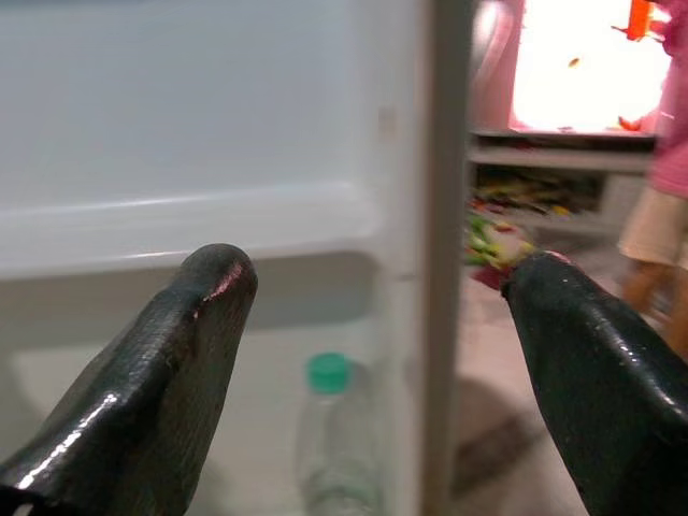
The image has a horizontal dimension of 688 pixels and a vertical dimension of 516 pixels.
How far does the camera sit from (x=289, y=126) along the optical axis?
21.5 centimetres

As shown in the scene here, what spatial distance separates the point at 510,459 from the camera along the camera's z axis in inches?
34.03

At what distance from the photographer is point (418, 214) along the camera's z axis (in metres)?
0.189

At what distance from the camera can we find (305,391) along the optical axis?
0.289m

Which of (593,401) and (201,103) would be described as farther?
(201,103)

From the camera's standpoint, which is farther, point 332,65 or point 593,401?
point 332,65

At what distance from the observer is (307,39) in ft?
0.645

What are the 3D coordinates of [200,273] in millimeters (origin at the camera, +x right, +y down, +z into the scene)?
(-27, 4, 82)

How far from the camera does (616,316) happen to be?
7.0 centimetres

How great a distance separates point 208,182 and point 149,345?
0.180 m

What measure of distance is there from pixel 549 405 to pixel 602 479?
0.016 meters

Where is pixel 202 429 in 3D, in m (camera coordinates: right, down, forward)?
(-0.024, 0.029, 0.072)

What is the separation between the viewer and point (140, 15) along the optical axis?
197 mm

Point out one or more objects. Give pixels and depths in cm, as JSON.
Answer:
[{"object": "bottle", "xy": [333, 441], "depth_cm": 30.7}]

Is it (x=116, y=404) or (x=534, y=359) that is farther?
(x=534, y=359)

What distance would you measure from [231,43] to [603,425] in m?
0.204

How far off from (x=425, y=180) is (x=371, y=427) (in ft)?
0.595

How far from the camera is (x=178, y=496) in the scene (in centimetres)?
6.6
